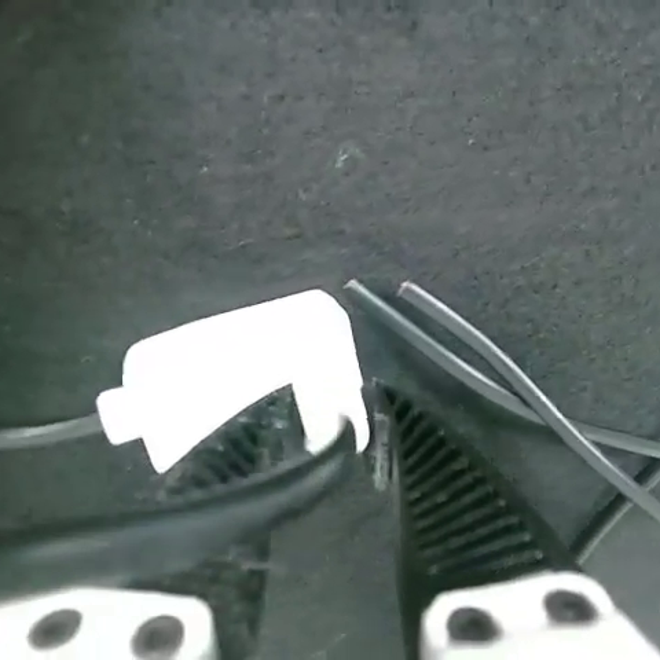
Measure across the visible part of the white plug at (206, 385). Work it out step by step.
Real size ≈ 5.5 cm
Edge pixels: (100, 397), (359, 368)
Apparent size = √((359 - 100)² + (397 - 368)²) = 261 px
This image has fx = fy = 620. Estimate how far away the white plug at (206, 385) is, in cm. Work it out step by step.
Distance = focal length · real size / apparent size = 620 · 5.5 / 261 = 13.1 cm
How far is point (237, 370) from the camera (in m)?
0.130
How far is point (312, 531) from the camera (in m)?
0.156
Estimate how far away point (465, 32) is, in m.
0.121
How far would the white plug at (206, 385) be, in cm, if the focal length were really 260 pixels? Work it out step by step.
Distance = focal length · real size / apparent size = 260 · 5.5 / 261 = 5.5 cm
